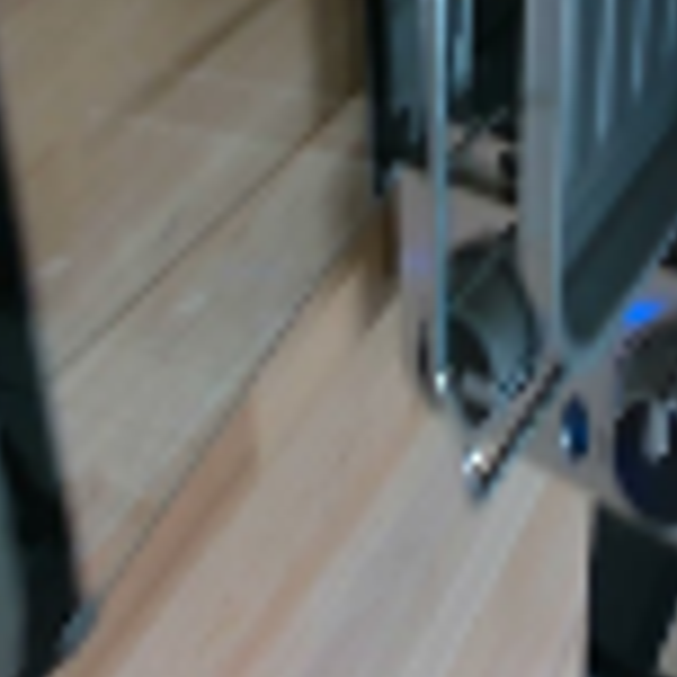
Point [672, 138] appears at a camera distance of 30.5 centimetres.
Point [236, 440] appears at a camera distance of 34.4 centimetres.
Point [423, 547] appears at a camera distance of 48.5 centimetres.
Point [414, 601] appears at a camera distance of 48.6 centimetres.
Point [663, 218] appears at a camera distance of 28.5 centimetres.
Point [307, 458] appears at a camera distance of 38.4 centimetres.
